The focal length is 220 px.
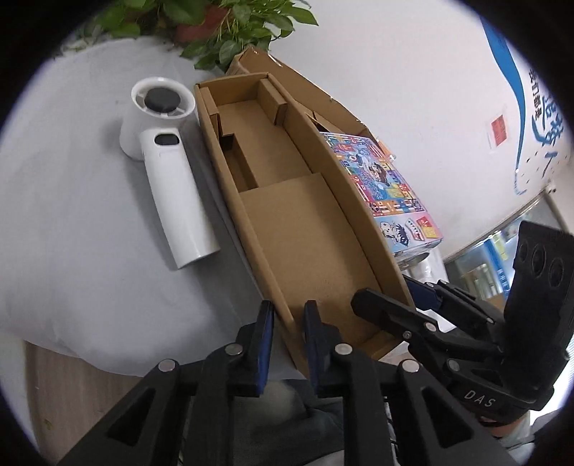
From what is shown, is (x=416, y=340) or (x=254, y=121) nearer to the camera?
(x=416, y=340)

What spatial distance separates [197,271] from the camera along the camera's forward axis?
0.453 feet

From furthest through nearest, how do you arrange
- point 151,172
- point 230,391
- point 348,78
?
point 348,78, point 151,172, point 230,391

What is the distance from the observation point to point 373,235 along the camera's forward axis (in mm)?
148

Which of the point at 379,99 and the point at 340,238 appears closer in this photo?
the point at 340,238

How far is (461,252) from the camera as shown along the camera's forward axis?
175.0cm

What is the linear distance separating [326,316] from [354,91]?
2.587 ft

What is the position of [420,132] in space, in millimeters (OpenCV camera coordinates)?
(585, -501, 742)

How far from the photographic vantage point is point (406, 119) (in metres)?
0.697

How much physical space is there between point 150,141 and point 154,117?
0.70 inches

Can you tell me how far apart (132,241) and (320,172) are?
154 millimetres

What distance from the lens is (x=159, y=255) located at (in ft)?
0.410

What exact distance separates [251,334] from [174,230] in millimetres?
80

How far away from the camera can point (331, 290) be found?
14.8cm

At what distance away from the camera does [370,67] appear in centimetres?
52.7

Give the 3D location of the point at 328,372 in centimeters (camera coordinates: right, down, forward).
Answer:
(1.5, 4.4, 6.8)

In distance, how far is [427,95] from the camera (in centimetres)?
58.6

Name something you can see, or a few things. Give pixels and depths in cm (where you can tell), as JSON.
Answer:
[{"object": "cloth-covered table", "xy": [72, 251]}, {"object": "white hand-held fan", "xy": [169, 172], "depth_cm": 12.5}, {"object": "brown cardboard box", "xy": [305, 233], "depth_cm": 15.8}]
